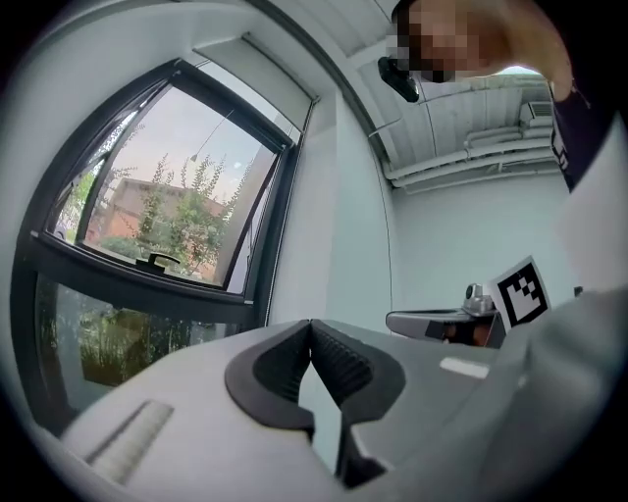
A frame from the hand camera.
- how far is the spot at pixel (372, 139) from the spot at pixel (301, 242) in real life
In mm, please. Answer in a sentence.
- Taking depth into account, the spot at pixel (301, 242) and the spot at pixel (372, 139) are 1718 mm apart.
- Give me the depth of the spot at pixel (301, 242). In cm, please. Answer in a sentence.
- From the lens, the spot at pixel (301, 242) is about 47.0 cm away.
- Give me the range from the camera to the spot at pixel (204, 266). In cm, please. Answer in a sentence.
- Along the camera's viewing axis, the spot at pixel (204, 266) is 53.5 cm out.
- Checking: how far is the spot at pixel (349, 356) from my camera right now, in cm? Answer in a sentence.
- The distance from the camera to the spot at pixel (349, 356) is 6.5 cm.
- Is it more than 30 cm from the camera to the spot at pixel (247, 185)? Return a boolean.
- true
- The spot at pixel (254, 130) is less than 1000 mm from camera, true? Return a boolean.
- true
